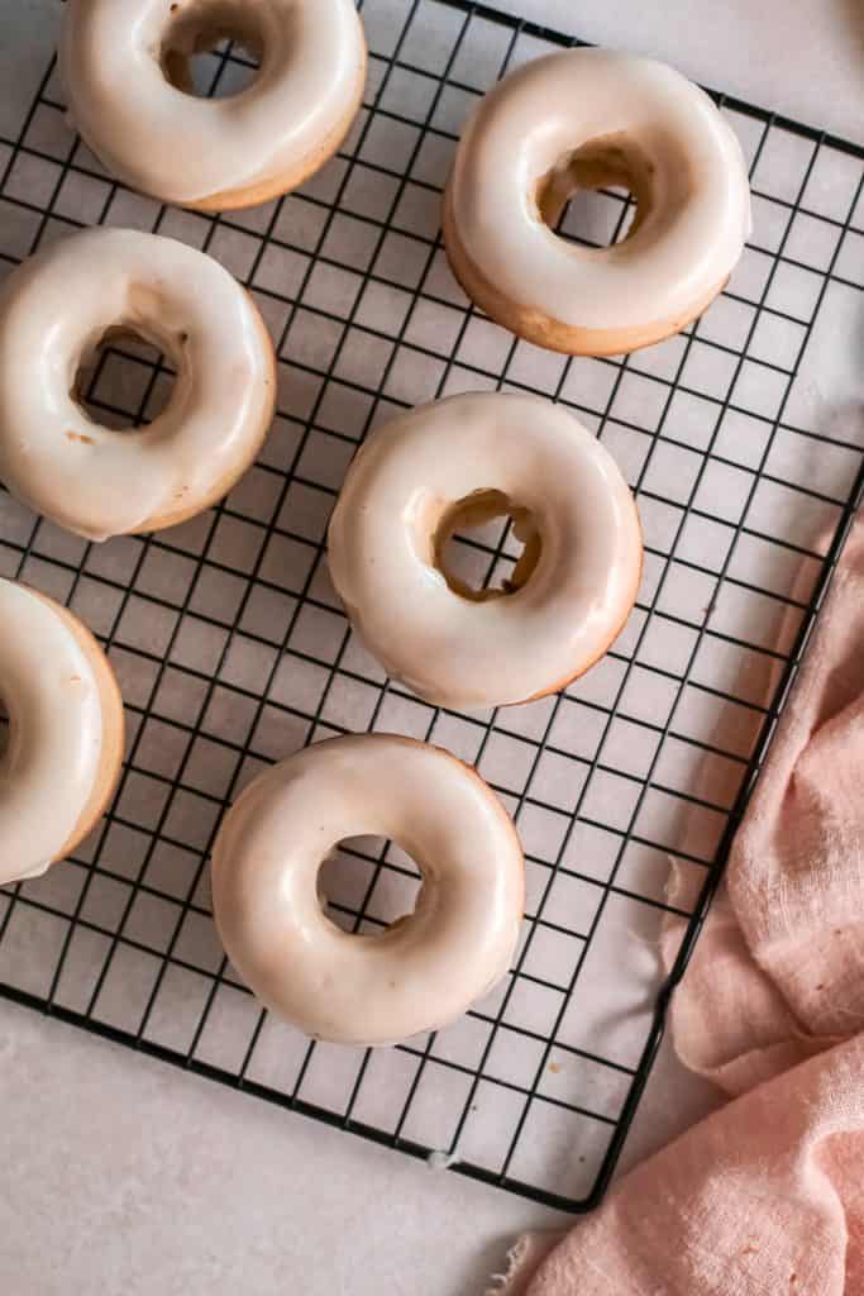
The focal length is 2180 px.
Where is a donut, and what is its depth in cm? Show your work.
Pixel: (471, 491)
Endpoints: (447, 398), (525, 699)
Size in pixels = √((525 - 447)² + (699 - 398)²) = 311 px
Physical size ≈ 7.8 cm
Distance = focal length · physical size / size in pixels = 2180 · 7.8 / 311 = 54.7 cm
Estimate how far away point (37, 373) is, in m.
0.545
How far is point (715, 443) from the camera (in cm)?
59.3
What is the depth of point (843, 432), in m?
0.594
